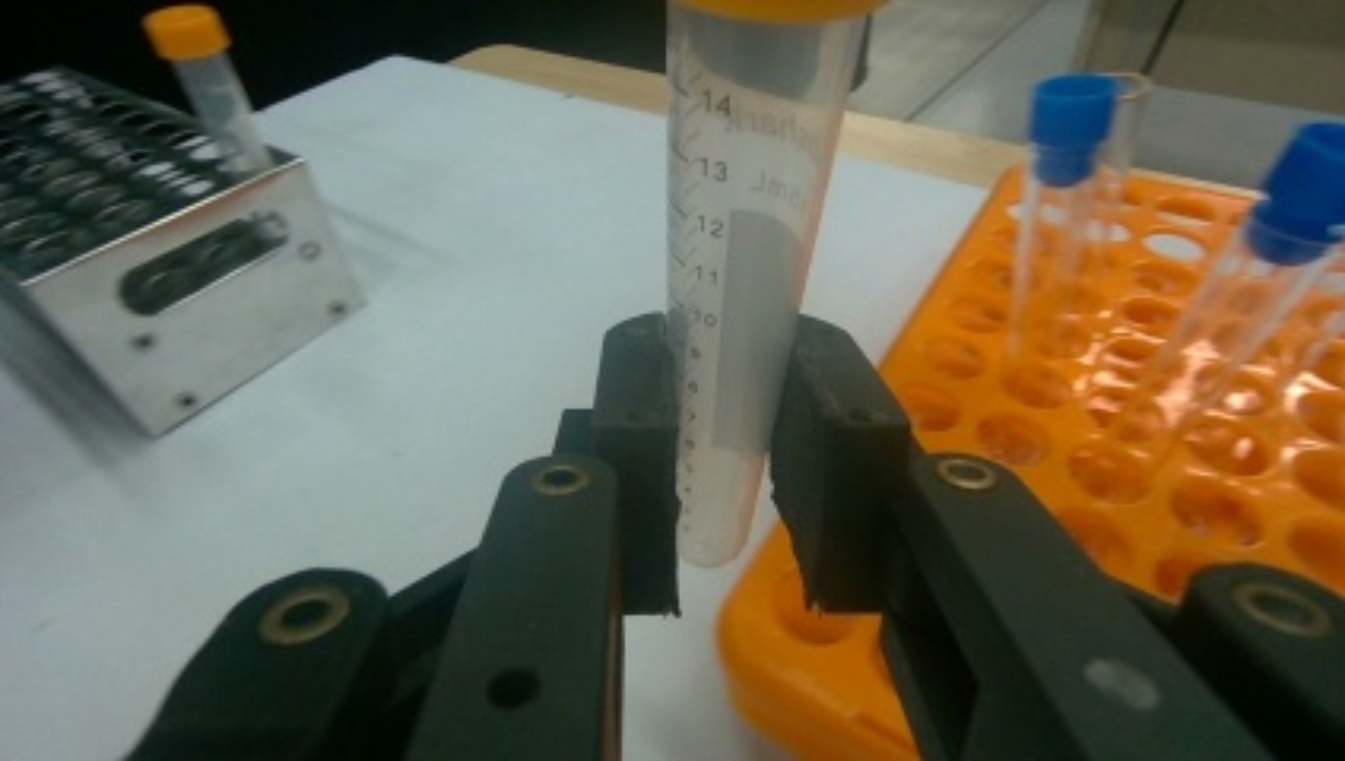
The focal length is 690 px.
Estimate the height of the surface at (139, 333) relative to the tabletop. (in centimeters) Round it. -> 4
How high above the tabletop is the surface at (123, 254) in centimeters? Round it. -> 7
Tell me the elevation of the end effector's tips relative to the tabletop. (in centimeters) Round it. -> 11
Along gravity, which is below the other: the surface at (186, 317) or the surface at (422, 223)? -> surface at (422, 223)
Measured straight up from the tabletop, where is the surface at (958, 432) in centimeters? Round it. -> 5
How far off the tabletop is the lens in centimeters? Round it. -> 19
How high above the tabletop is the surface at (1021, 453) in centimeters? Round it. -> 5
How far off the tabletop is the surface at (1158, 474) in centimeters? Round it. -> 5
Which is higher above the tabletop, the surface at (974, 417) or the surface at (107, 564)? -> surface at (974, 417)
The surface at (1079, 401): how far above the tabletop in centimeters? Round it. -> 5
